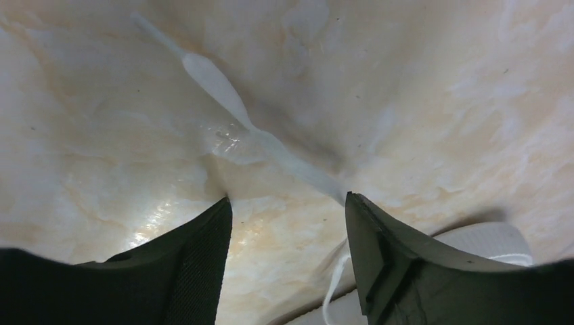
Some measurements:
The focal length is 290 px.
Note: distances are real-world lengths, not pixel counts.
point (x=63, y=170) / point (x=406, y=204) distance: 18.8 cm
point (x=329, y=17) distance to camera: 10.4 cm
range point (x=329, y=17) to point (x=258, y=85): 3.6 cm
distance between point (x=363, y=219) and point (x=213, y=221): 5.5 cm
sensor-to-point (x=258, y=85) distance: 11.4 cm
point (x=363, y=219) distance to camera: 11.1 cm
